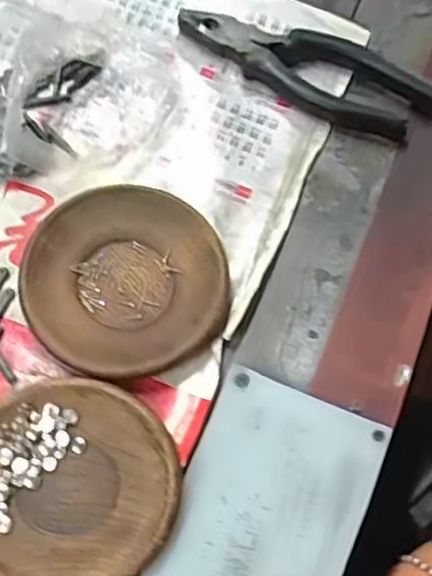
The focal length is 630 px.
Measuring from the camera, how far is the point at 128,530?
0.30 meters

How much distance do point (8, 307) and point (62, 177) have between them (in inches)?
3.47

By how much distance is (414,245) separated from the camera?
393 mm

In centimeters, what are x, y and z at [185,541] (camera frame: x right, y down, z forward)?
(-1.6, 13.0, 30.5)

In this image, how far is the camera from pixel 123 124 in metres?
0.41

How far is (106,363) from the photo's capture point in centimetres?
33.8

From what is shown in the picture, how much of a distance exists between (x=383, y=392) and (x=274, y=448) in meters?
0.07

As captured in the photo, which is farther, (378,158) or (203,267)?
(378,158)

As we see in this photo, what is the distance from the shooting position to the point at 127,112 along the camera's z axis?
0.42 metres

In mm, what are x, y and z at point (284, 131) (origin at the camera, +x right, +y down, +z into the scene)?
(42, -95, 416)

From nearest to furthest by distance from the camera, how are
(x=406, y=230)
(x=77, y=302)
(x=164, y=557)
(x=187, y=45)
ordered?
(x=164, y=557), (x=77, y=302), (x=406, y=230), (x=187, y=45)

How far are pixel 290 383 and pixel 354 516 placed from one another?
0.08 metres

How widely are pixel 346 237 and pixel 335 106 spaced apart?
0.272 feet

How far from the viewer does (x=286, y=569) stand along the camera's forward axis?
303mm

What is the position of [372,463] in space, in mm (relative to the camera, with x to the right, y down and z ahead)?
(84, 93, 325)

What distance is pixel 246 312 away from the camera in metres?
0.36

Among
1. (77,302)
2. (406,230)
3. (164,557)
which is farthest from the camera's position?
(406,230)

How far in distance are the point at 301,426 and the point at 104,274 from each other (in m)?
0.14

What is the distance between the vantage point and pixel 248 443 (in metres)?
0.33

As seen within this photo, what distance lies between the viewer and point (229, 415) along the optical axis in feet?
1.10

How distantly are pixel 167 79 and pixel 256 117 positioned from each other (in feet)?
0.20

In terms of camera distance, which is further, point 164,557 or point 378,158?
point 378,158

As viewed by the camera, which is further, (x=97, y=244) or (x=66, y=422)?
(x=97, y=244)
